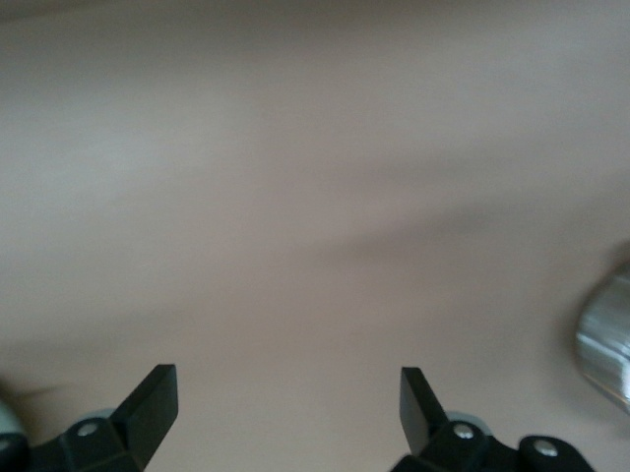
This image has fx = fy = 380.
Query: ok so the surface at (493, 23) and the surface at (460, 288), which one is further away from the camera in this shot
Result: The surface at (460, 288)
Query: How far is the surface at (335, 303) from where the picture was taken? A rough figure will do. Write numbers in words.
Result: Forty-nine centimetres
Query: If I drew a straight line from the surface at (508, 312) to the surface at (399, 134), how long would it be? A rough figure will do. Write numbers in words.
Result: Twenty-nine centimetres
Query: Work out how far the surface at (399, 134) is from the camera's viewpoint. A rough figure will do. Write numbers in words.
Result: Forty-five centimetres
